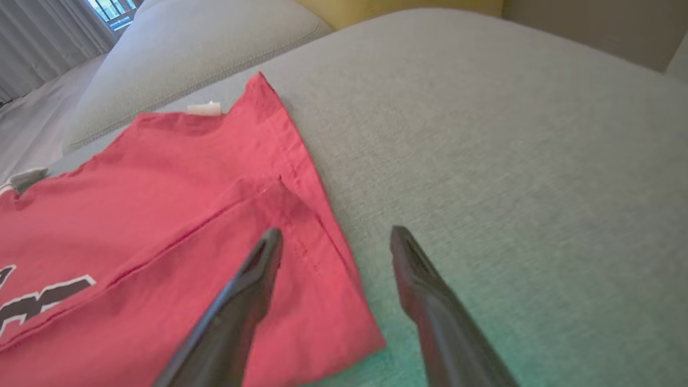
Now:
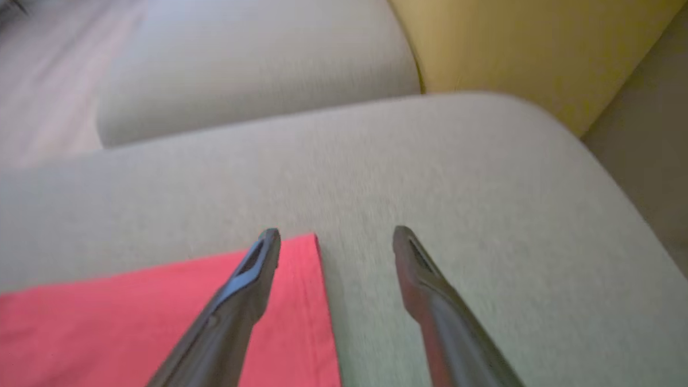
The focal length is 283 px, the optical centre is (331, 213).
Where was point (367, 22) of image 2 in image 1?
[282, 9]
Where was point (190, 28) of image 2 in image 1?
[134, 58]
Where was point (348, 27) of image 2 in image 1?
[267, 16]
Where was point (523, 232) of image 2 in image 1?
[437, 41]
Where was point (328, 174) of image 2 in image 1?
[270, 70]
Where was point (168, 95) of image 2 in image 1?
[125, 106]
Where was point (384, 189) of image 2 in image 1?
[319, 60]
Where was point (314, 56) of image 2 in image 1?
[244, 39]
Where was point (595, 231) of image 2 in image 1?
[493, 26]
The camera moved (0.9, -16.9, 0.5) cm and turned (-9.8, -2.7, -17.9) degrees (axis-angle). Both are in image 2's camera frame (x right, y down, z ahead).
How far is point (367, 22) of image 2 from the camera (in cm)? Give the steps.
Match in image 1: (282, 9)
Lens distortion: small
With the camera's turn undone = (282, 9) rotated by (9.8, 2.7, 17.9) degrees = (372, -79)
Disparity in y = -79 - 22 = -101 px
Pixels from centre = -79 - 213 = -292 px
Depth = (focal length · move down - pixels from centre · move ahead) / disparity = (283 · (-16.9) - (-292) · 0.5) / (-101) = (-4782.7 - (-146)) / (-101) = -4636.7 / (-101) = 45.9 cm
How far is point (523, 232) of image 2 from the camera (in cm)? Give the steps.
Match in image 1: (437, 41)
Lens distortion: small
With the camera's turn undone = (437, 41) rotated by (9.8, 2.7, 17.9) degrees = (530, 14)
Disparity in y = 14 - 232 = -218 px
Pixels from centre = 14 - 213 = -199 px
Depth = (focal length · move down - pixels from centre · move ahead) / disparity = (283 · (-16.9) - (-199) · 0.5) / (-218) = (-4782.7 - (-99.5)) / (-218) = -4683.2 / (-218) = 21.5 cm
